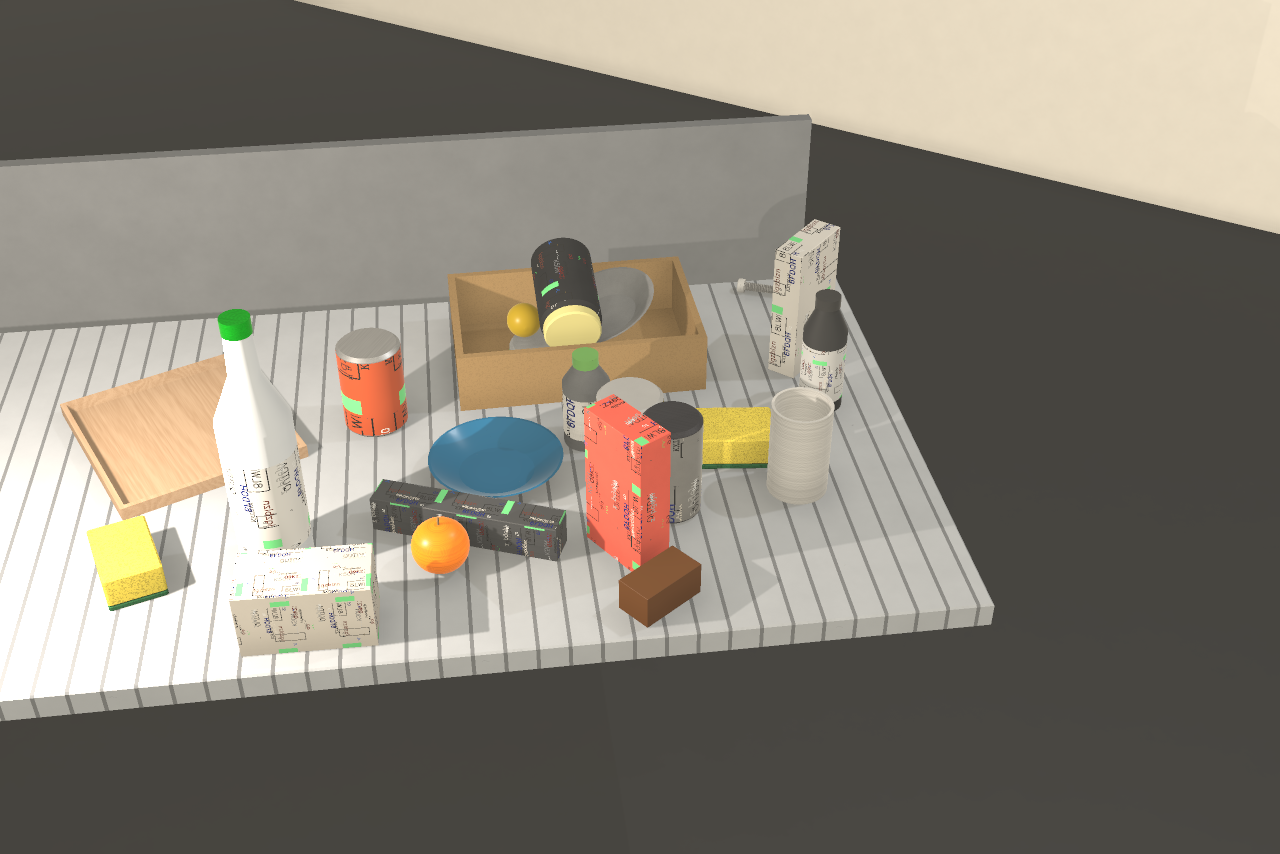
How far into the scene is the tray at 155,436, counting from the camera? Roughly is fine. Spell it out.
one hundred seventy-four centimetres
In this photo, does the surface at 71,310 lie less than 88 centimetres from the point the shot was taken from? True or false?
false
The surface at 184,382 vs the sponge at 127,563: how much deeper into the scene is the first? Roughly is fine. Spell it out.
thirty-three centimetres
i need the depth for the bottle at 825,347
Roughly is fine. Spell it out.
one hundred seventy-three centimetres
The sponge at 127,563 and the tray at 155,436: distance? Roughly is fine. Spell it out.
twenty-seven centimetres
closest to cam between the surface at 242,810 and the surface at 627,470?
the surface at 627,470
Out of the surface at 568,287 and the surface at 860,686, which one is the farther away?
the surface at 860,686
